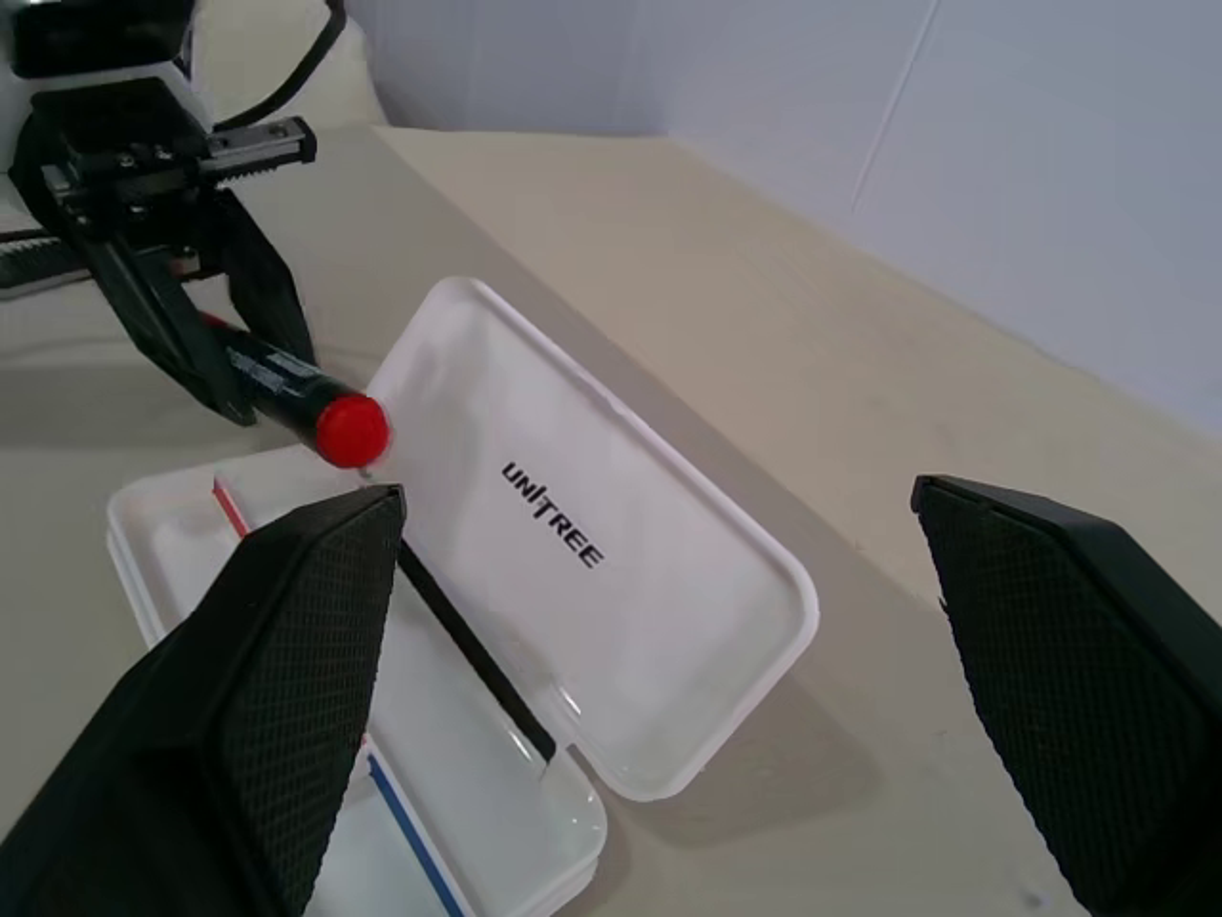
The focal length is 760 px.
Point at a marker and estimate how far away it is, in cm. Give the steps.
Location: (333, 419)
Endpoints: (275, 419), (305, 364)
Size in pixels = √((305 − 275)² + (419 − 364)²) = 63 px
Actual size ≈ 1.9 cm
Distance from the camera = focal length × actual size / size in pixels = 760 × 1.9 / 63 = 22.9 cm
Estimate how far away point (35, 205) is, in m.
0.226
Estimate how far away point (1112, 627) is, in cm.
6.5
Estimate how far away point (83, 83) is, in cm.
22.0
